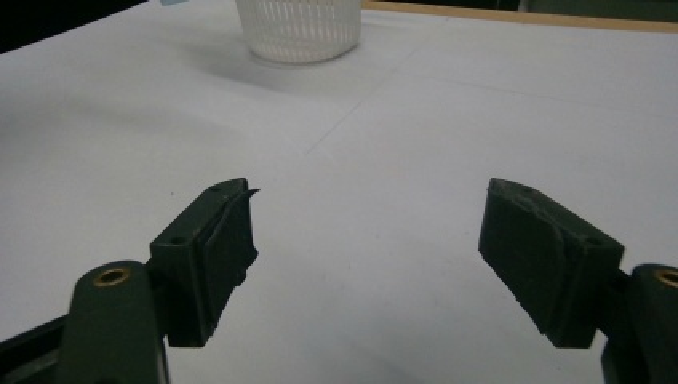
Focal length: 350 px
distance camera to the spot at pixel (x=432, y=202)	195 millimetres
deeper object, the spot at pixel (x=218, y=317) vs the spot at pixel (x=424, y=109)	the spot at pixel (x=424, y=109)
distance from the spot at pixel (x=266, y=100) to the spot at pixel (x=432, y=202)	175 millimetres
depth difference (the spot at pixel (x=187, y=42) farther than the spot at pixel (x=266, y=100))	124 millimetres
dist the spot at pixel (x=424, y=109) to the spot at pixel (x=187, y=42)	317 millimetres
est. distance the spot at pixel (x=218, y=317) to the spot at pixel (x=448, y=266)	119 millimetres
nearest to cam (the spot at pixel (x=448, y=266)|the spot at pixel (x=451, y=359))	the spot at pixel (x=451, y=359)
